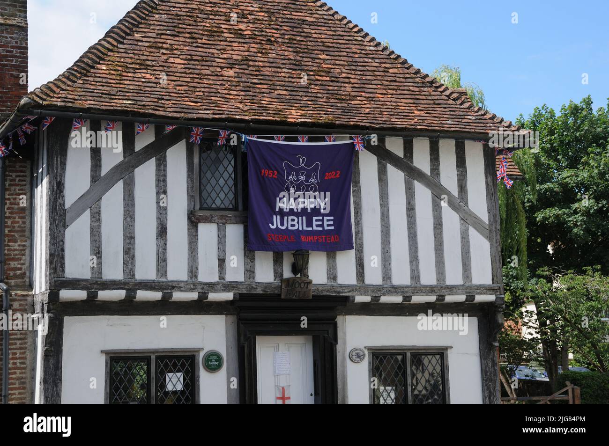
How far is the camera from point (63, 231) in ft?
33.0

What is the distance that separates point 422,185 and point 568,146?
56.1ft

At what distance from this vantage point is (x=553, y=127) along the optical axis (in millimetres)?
27172

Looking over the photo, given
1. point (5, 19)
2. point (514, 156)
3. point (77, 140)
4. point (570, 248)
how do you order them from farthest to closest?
1. point (570, 248)
2. point (514, 156)
3. point (5, 19)
4. point (77, 140)

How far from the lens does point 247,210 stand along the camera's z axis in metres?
11.0

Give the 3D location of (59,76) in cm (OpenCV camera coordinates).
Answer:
(-336, -202, 1064)

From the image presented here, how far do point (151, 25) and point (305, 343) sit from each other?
5481 mm

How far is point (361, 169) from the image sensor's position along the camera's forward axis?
37.7 feet

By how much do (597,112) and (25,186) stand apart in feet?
70.0

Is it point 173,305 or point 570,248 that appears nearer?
point 173,305

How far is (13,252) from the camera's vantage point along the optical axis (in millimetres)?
11453

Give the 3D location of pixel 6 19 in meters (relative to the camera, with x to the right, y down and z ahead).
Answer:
(-4.72, -3.23, 12.28)

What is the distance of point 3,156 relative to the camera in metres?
11.5

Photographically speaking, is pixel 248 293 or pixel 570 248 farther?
pixel 570 248

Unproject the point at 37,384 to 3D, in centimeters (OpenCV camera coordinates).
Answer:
(-358, 217, 1041)

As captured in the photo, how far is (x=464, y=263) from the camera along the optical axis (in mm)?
11672

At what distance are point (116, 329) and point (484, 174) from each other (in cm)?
598

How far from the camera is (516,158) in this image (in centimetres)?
2000

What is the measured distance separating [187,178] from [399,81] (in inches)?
159

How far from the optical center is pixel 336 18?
13.5 metres

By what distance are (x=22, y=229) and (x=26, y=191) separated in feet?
1.97

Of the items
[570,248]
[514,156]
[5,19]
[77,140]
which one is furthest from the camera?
[570,248]

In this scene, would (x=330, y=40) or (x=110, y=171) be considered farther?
(x=330, y=40)
